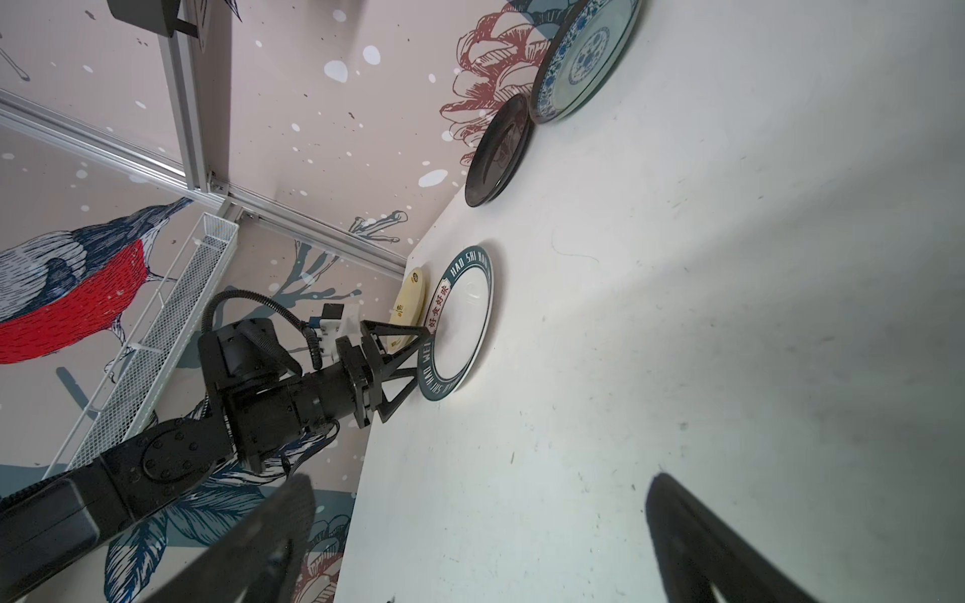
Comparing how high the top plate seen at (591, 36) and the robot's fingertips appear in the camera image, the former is higher.
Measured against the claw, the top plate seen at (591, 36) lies right.
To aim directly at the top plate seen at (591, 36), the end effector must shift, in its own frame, up.
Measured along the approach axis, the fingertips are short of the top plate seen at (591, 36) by 37.3 centimeters.
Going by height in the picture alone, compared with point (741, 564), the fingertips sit higher.
